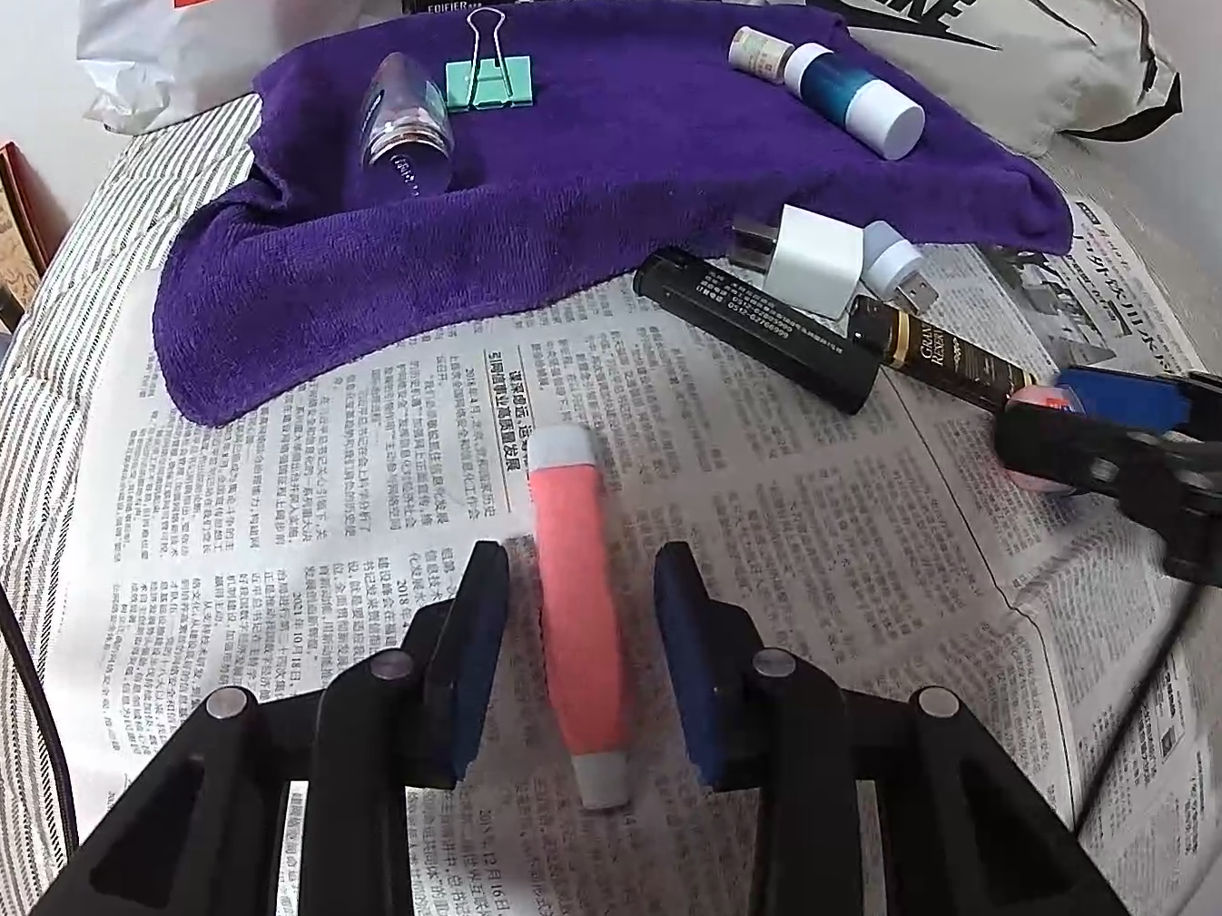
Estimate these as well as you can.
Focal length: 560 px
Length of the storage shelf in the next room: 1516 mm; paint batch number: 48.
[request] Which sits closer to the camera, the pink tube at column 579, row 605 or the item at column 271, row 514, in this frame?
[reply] the pink tube
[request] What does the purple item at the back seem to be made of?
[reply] It seems to be made of soft, fuzzy towel fabric.
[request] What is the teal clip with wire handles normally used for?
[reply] Holding papers together
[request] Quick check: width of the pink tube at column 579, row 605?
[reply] 0.016m
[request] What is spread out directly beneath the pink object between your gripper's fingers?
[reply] Sheets of printed newspaper are spread out beneath it.
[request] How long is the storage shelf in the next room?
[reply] The storage shelf in the next room is 1516 mm long.
